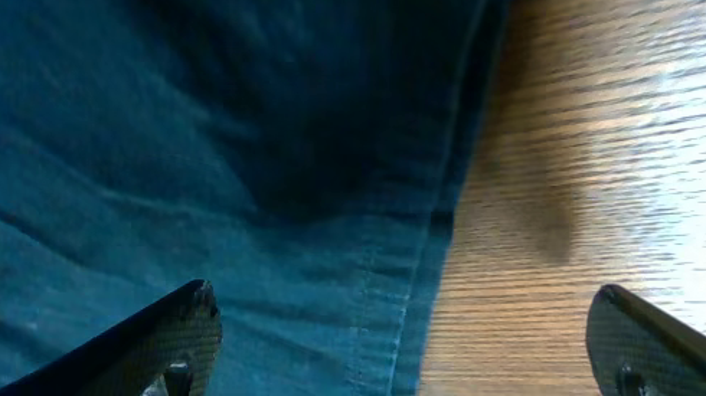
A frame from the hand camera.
1. Is the navy cloth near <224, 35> located on the left relative to the gripper in this image?
yep
2. On the wrist camera, does the arm need to shift up or down to be pointed dead at the navy cloth?
up
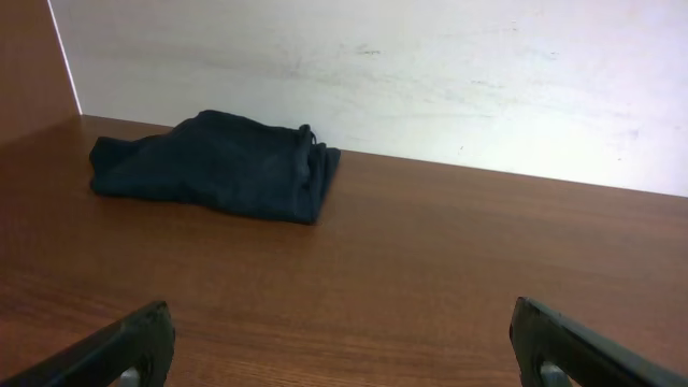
3. Is the navy cloth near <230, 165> located on the left relative to the gripper in this image?
yep
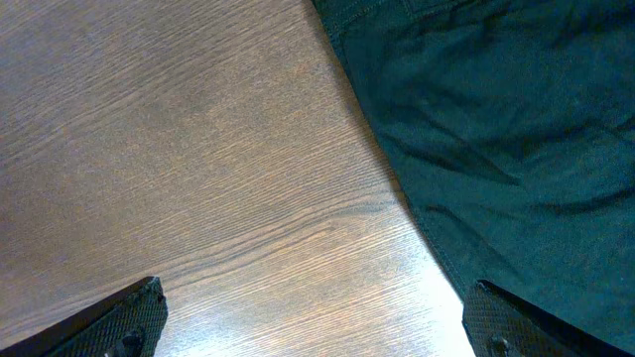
4. Is the black garment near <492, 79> located on the left relative to the gripper in this image?
nope
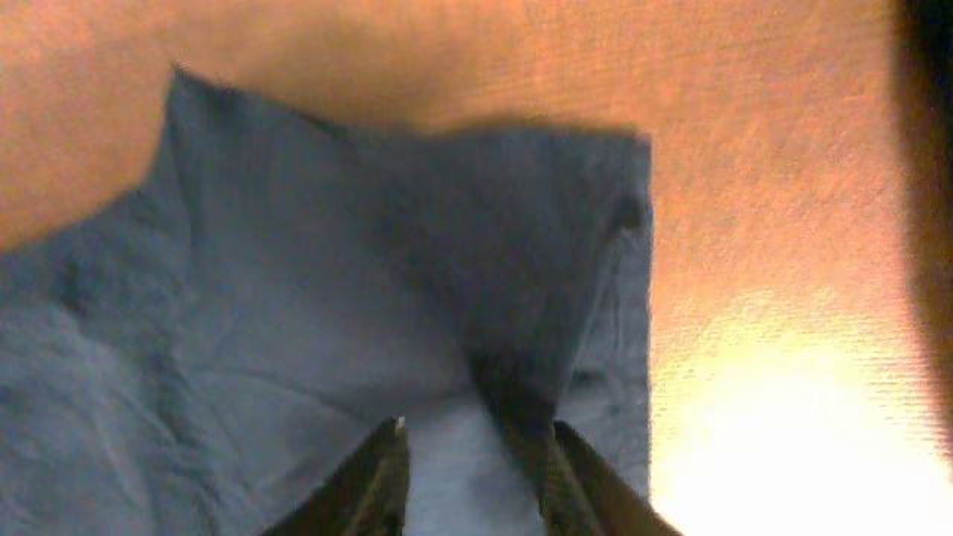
5. Is the navy cloth near <273, 305> located on the left relative to the gripper in this image?
yep
